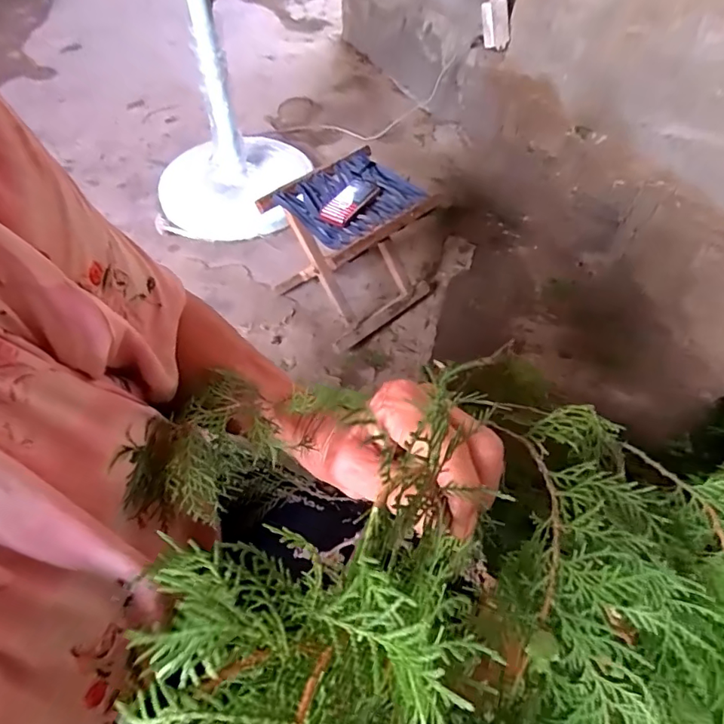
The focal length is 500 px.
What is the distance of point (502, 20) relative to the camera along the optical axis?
1.062 m

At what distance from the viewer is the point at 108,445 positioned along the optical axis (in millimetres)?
262

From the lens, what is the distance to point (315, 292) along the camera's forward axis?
3.551ft

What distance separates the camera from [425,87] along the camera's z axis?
1.443 m

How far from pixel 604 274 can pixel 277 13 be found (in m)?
1.547

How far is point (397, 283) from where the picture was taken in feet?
3.409

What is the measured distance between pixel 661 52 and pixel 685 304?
16.70 inches

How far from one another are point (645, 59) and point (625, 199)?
0.748 ft

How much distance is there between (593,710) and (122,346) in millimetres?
266

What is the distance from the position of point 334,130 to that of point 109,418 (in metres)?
1.285

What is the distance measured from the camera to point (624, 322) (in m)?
1.012

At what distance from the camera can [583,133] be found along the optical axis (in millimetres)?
1001

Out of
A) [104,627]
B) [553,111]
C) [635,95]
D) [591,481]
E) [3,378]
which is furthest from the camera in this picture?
[553,111]

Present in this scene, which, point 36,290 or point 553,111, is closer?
point 36,290

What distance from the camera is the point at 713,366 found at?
896mm

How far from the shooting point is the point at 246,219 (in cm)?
119.3

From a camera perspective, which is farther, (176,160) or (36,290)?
(176,160)

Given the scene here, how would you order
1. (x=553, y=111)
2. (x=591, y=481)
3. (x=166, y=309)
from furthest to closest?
(x=553, y=111) → (x=166, y=309) → (x=591, y=481)

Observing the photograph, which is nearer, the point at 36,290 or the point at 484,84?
the point at 36,290

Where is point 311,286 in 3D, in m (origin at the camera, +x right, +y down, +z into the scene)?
(-0.110, -0.161, 1.086)

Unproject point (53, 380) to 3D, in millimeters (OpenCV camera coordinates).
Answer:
(-143, 9, 234)

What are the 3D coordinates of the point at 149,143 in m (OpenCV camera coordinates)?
(-0.573, -0.589, 1.361)

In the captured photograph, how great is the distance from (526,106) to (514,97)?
51 mm
